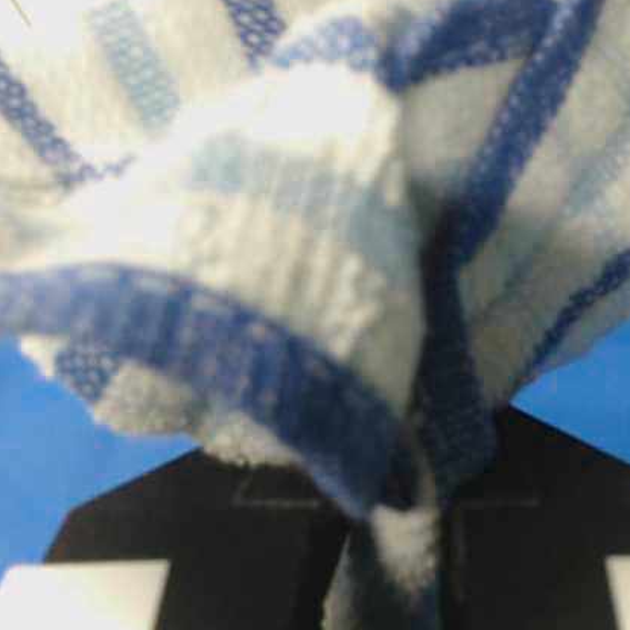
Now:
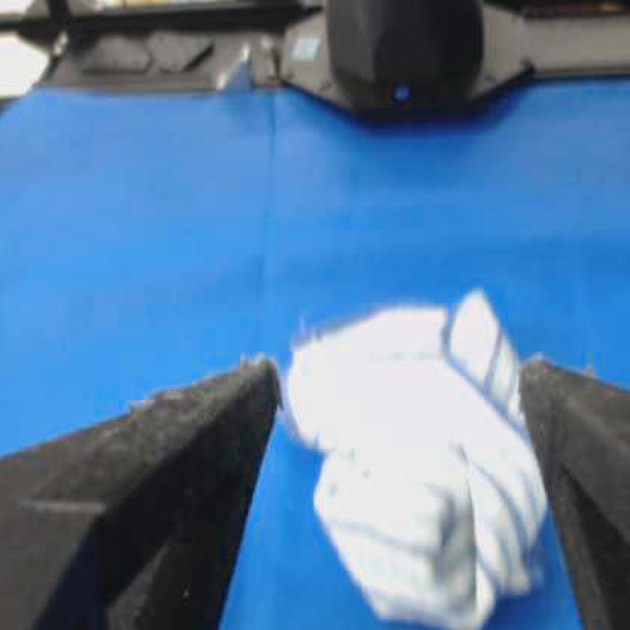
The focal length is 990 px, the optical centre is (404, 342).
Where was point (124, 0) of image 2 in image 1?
out of view
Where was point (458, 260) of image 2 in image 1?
out of view
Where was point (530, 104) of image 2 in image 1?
out of view
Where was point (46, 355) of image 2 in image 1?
[65, 495]
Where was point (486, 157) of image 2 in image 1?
out of view
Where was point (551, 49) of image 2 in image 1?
out of view
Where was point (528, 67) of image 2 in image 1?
out of view
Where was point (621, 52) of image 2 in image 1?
out of view
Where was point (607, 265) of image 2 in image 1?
out of view
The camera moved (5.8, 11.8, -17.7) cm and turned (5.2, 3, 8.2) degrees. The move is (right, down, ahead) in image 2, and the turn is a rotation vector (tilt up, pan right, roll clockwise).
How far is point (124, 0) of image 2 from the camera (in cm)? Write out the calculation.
Same point in image 1: out of view, so can't triangulate
Estimated depth ≈ 95.5 cm
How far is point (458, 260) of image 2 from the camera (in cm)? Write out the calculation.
Same point in image 1: out of view, so can't triangulate
Estimated depth ≈ 62.1 cm
